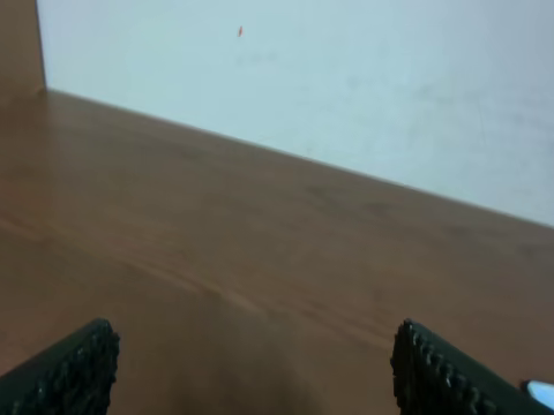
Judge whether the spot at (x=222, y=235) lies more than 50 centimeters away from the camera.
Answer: No.
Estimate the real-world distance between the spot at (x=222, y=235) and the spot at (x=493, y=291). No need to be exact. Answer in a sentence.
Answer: The vector from the spot at (x=222, y=235) to the spot at (x=493, y=291) has a length of 30 centimeters.
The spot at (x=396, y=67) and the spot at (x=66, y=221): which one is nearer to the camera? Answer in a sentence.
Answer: The spot at (x=396, y=67) and the spot at (x=66, y=221) differ in depth, and the closer of them is the spot at (x=66, y=221).
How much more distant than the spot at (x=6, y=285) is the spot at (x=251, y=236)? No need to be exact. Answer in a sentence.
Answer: The range offset of the spot at (x=251, y=236) beyond the spot at (x=6, y=285) is 12 centimeters.
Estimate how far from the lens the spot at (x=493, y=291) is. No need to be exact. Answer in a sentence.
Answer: The distance from the camera to the spot at (x=493, y=291) comes out to 42 centimeters.
